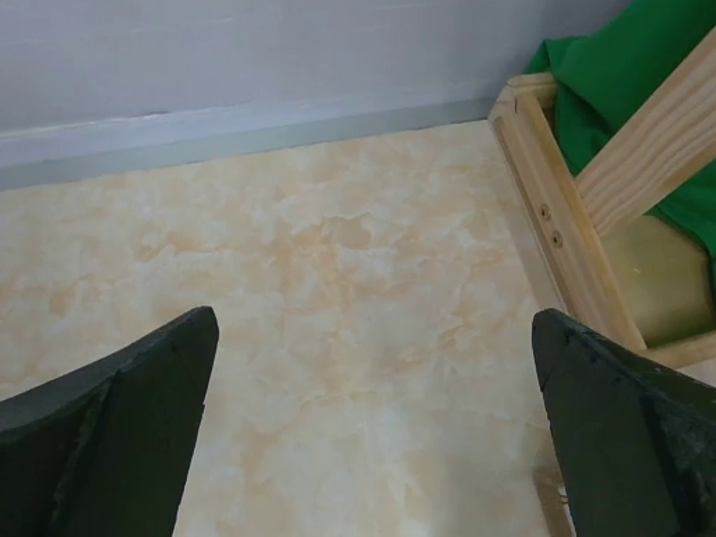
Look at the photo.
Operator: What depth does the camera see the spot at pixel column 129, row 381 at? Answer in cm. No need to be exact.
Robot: 10
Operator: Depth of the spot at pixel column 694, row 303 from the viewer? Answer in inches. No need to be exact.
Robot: 16
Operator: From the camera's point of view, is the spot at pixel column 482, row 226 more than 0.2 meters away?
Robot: yes
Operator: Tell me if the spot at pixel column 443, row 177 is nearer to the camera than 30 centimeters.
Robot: no
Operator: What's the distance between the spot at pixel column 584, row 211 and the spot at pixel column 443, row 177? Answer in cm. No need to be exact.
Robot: 11
